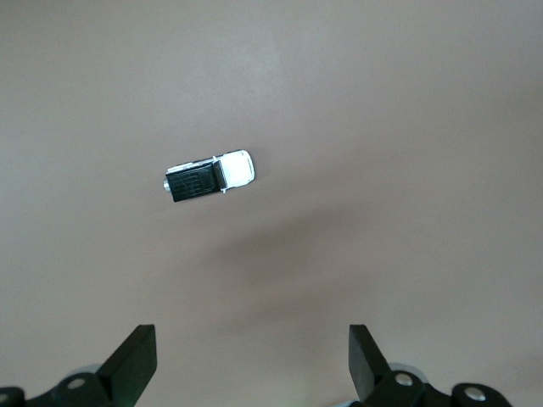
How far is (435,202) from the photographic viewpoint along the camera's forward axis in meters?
0.528

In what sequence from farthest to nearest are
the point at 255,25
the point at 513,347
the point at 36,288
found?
1. the point at 513,347
2. the point at 36,288
3. the point at 255,25

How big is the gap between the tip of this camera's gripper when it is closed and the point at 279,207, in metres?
0.365

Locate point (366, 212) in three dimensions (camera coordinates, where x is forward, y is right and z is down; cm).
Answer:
(52.9, 14.9, 0.8)

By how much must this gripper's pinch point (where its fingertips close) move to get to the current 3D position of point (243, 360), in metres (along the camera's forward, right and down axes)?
(0.428, -0.044, 0.216)

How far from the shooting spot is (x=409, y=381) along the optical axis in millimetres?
102

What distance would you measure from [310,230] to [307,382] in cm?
29.8

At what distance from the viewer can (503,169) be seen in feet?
1.700

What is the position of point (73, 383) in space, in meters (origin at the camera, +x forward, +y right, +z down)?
(0.104, -0.064, 0.056)

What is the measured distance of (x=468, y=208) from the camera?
532 mm

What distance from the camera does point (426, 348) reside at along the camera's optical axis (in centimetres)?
59.6

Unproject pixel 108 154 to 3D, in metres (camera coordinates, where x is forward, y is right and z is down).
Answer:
(0.495, -0.251, -0.079)

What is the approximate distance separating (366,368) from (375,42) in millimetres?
467

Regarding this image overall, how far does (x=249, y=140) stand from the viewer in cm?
49.7

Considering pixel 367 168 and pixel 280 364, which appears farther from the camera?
pixel 280 364

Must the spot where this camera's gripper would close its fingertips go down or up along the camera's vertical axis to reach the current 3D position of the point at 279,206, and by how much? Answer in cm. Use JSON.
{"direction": "up", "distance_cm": 6.3}

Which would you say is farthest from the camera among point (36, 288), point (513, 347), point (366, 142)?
point (513, 347)

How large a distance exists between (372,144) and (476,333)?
0.401m

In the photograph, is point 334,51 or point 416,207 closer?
point 334,51

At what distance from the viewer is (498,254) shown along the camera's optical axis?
554mm

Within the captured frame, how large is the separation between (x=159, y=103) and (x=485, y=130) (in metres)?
0.496

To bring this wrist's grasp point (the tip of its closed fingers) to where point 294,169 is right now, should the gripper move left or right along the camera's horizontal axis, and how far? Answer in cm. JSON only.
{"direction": "right", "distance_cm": 4.2}

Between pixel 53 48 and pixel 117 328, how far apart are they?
0.449 meters

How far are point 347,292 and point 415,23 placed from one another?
0.425 meters

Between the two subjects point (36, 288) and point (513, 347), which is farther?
point (513, 347)

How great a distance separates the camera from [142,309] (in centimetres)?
56.1

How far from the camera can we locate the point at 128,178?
1.656 ft
